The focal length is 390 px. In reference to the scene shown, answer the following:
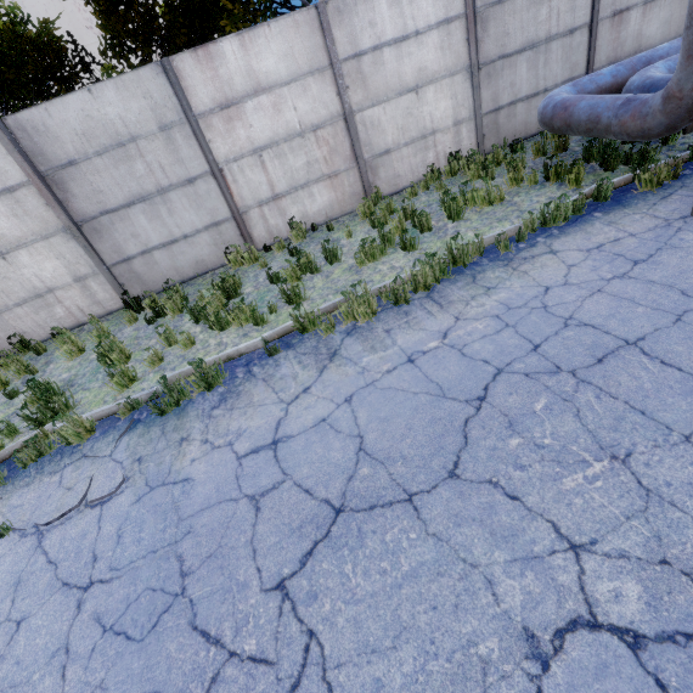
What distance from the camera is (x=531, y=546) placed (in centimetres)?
273

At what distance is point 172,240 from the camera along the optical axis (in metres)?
7.95

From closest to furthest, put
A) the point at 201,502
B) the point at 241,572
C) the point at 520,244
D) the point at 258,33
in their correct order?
1. the point at 241,572
2. the point at 201,502
3. the point at 520,244
4. the point at 258,33

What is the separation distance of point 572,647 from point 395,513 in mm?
1299

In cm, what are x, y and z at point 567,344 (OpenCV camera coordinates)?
(224, -3, 401)

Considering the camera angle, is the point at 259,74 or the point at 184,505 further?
the point at 259,74

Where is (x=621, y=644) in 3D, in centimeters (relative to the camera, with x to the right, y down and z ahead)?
(152, 164, 224)

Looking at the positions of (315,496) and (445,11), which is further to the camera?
(445,11)

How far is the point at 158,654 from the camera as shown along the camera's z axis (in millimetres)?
2866

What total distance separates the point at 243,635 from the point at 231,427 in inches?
82.7

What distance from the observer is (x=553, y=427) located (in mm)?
3353

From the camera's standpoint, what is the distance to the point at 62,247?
7298mm

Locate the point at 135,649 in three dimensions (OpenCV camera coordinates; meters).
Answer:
(-1.57, 2.24, 2.94)

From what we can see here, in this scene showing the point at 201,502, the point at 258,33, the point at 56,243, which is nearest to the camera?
the point at 201,502

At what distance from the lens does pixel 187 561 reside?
336 cm

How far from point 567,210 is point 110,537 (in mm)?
7025

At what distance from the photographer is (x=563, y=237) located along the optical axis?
18.2ft

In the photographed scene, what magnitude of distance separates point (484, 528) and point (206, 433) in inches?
123

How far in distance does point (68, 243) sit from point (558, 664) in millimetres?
9052

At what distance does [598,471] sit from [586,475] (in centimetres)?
10

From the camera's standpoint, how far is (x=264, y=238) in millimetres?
8541

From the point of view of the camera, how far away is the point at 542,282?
4.89 metres
